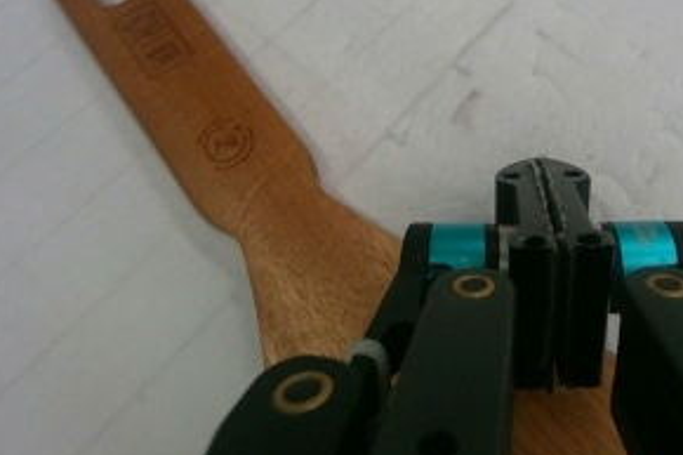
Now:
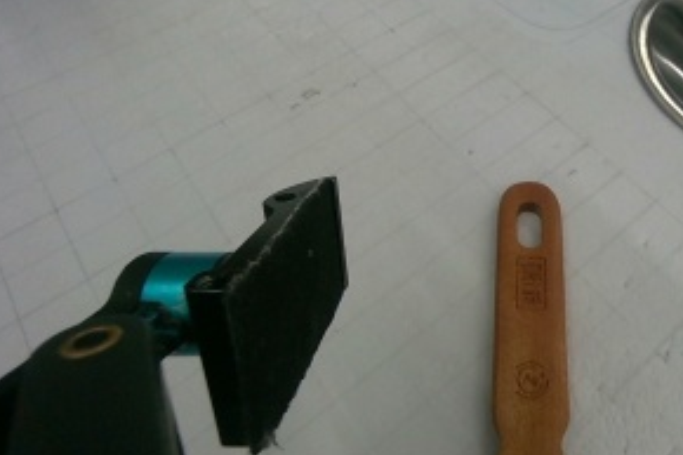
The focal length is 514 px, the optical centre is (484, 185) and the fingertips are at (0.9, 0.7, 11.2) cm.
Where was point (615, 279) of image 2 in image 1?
[330, 43]
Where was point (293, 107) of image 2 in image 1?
out of view
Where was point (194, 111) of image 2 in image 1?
out of view
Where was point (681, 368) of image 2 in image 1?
[425, 151]
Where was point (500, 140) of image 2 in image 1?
out of view
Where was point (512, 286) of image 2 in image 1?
[128, 60]
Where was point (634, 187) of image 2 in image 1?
out of view
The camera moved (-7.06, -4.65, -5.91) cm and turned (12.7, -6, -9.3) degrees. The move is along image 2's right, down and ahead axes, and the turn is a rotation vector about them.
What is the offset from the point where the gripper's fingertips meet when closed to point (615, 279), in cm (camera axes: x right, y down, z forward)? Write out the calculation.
Same point in image 1: (330, 43)
Lens distortion: small
Without the rotation = (330, 43) rotated by (-12.7, 6, 9.3) degrees = (406, 145)
Shift in x = 406 - 615 = -209 px
Pixels from centre = 406 - 484 = -78 px
Depth = (focal length · move right - pixels from centre · move ahead) / shift = (514 · (-7.06) - (-78) · (-5.91)) / (-209) = (-3628.84 - 460.98) / (-209) = -4089.82 / (-209) = 19.6 cm
Right of the camera = (x - centre x) · depth / focal length = (615 - 484) · 19.6 / 514 = 5.0 cm
Down from the camera = (y - centre y) · depth / focal length = (279 - 185) · 19.6 / 514 = 3.6 cm
Offset = (right, down, depth) - fingertips = (5.0, 3.6, 19.6) - (0.9, 0.7, 11.2) = (4.1, 2.9, 8.4) cm
Would the fingertips close on that exact spot? no
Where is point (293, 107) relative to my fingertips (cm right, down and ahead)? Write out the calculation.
Same point in image 1: out of view, so can't triangulate
Estimated depth ≈ 23.9 cm
Right of the camera = (x - centre x) · depth / focal length = (293 - 484) · 23.9 / 514 = -8.9 cm
Down from the camera = (y - centre y) · depth / focal length = (107 - 185) · 23.9 / 514 = -3.6 cm
Offset = (right, down, depth) - fingertips = (-8.9, -3.6, 23.9) - (0.9, 0.7, 11.2) = (-9.8, -4.3, 12.7) cm
Would the fingertips close on that exact spot? no
